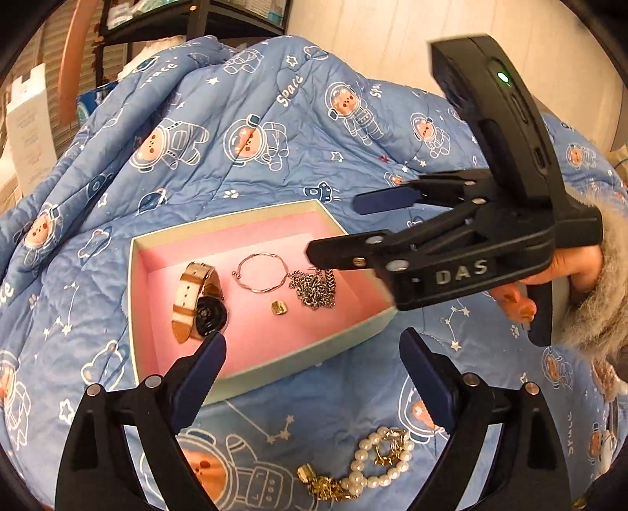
Question: What depth would a depth sensor at the camera report for pixel <161, 312> (centimetres)?
Answer: 18.4 cm

Question: How much further from the camera does the pink-lined box at <135, 252> appear to be than the tan strap at <186, 303> (centimetres)?
Answer: 2.9 cm

Question: How far off is the tan strap at <186, 303> from the pink-lined box at <135, 252> (centimetres)?
Answer: 8.8 cm

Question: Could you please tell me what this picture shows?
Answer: It shows a person holding a black gripper device over a quilt, where a shallow box and several pieces of jewelry are laid out.

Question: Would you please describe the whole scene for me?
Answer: A rumpled blue quilt with a cartoon astronaut print fills most of the view, with an open pink-lined box holding a watch, a bangle, a chain and a small gold-colored piece. A pearl bracelet lies on the quilt in front of the box, and a hand on the right holds a black gripper marked DAS. Dark gripper jaws reach in from the bottom edge, and a black shelf rack stands in the background.

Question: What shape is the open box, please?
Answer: The open box is rectangular.

